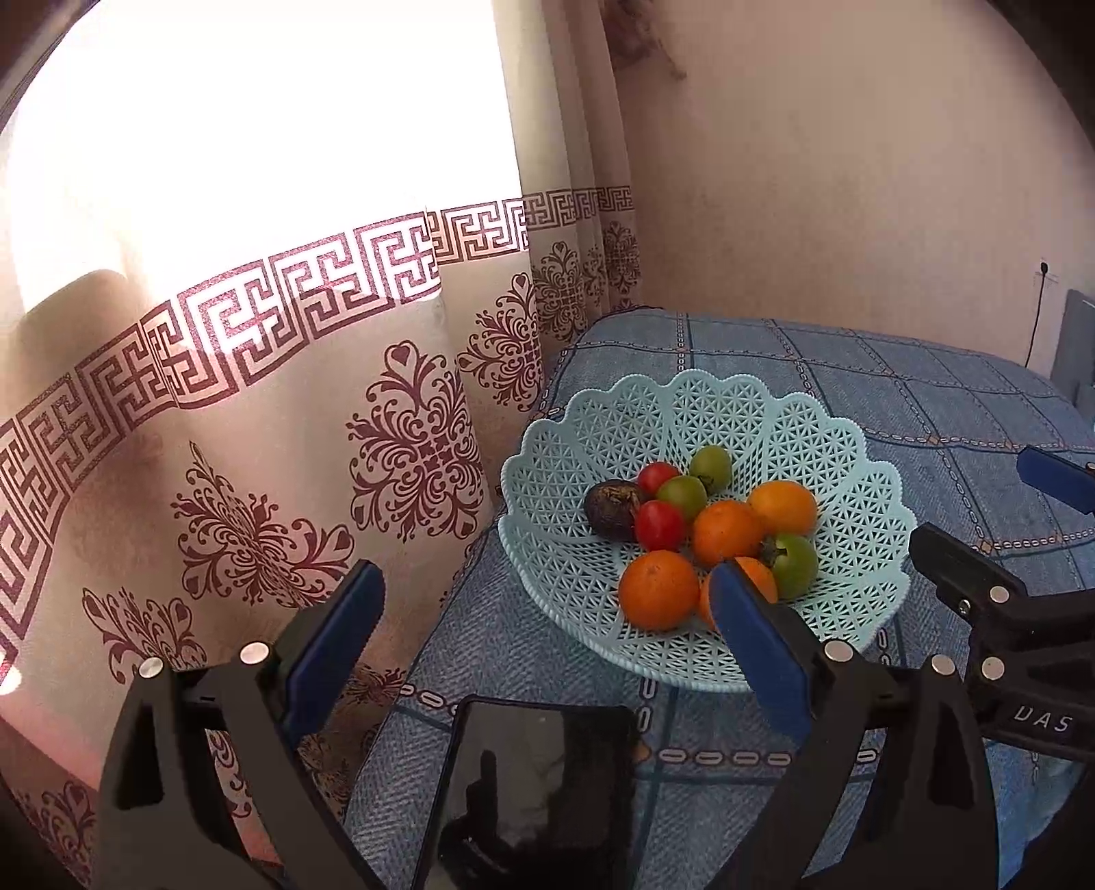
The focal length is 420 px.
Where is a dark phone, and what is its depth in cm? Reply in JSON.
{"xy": [538, 783], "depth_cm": 12.7}
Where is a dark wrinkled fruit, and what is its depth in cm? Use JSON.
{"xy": [614, 502], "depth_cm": 22.1}
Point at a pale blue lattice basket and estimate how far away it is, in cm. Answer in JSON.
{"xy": [610, 434], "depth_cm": 26.9}
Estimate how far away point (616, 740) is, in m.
0.140
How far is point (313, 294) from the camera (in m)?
0.176
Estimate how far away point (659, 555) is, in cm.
18.2
